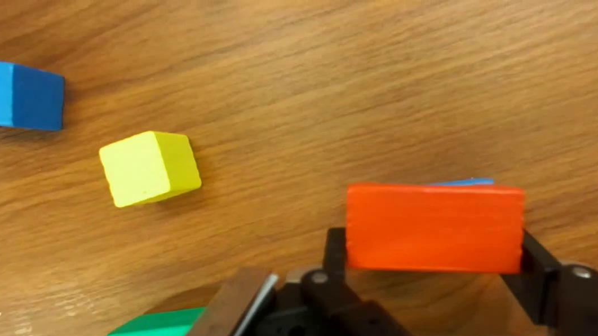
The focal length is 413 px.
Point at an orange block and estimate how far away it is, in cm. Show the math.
Pixel: (435, 228)
Edge pixels: (345, 225), (523, 229)
Size in pixels = sqrt((523 - 345)^2 + (229 - 225)^2) = 178 px
Real size: about 6.3 cm
Depth = focal length * real size / size in pixels = 413 * 6.3 / 178 = 14.6 cm
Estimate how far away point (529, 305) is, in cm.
14.1
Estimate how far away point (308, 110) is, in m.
0.201
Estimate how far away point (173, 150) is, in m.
0.195
